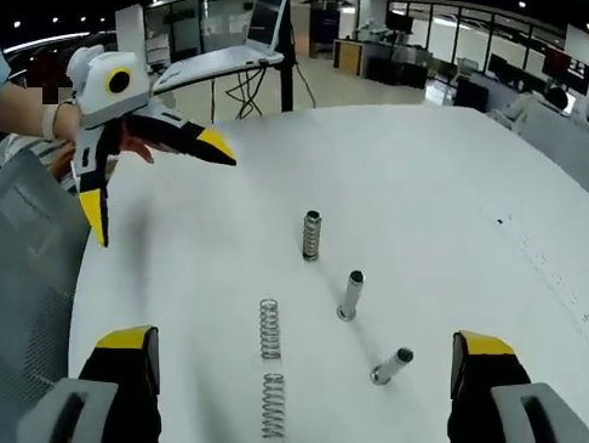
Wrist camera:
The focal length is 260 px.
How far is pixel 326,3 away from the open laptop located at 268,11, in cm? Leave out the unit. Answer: 590.8
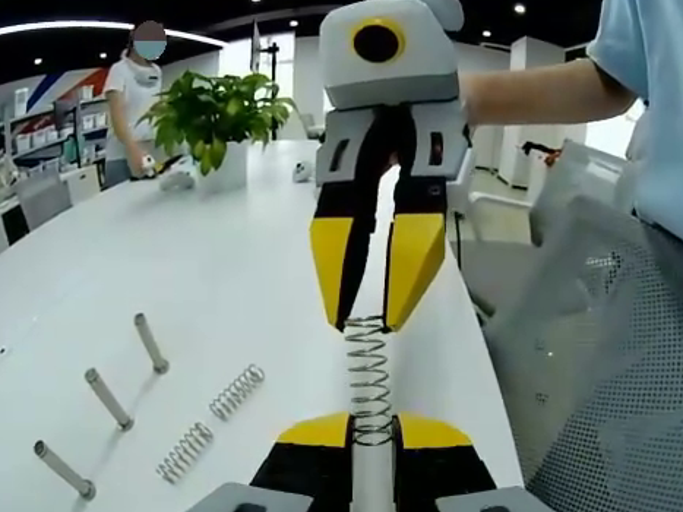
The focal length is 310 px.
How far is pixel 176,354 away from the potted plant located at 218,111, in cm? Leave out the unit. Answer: 58.5
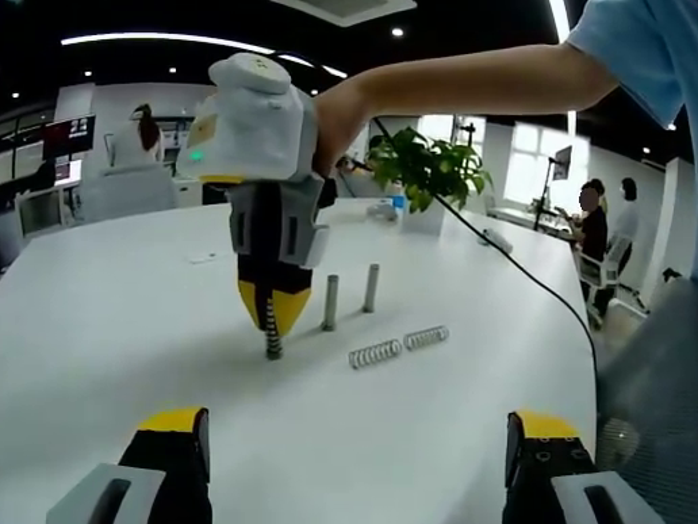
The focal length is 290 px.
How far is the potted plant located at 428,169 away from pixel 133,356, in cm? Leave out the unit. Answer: 82.2
